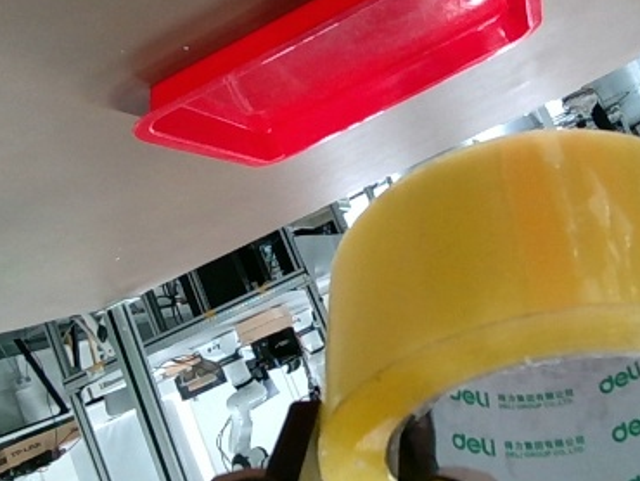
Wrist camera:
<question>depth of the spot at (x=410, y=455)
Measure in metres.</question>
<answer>Approx. 0.137 m.</answer>
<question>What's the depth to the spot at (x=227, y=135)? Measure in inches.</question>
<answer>Approx. 24.5 in.</answer>
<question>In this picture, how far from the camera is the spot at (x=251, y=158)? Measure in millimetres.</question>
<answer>Approx. 666 mm.</answer>
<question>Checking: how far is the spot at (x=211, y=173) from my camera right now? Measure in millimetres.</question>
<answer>Approx. 791 mm.</answer>
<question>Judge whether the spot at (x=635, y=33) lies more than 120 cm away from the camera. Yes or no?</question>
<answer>No.</answer>
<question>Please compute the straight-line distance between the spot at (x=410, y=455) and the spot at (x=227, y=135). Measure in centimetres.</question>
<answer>Approx. 51.5 cm.</answer>
